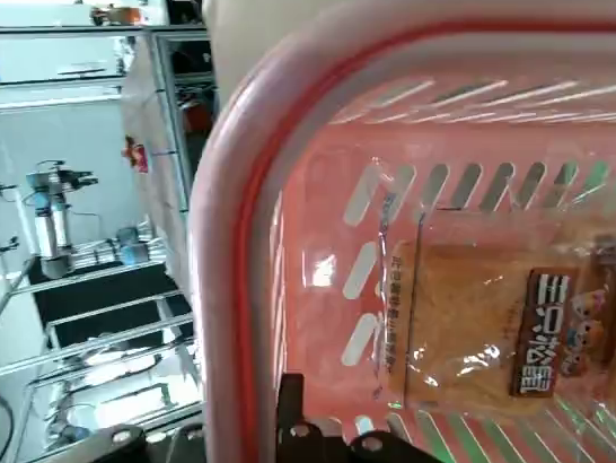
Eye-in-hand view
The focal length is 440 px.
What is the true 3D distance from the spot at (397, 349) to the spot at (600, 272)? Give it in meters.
0.117
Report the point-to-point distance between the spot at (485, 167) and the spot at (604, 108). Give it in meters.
0.059
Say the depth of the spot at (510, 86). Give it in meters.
0.105
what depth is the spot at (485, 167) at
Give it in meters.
0.226
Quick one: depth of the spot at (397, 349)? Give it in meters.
0.248
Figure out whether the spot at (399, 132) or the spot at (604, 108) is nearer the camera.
spot at (604, 108)
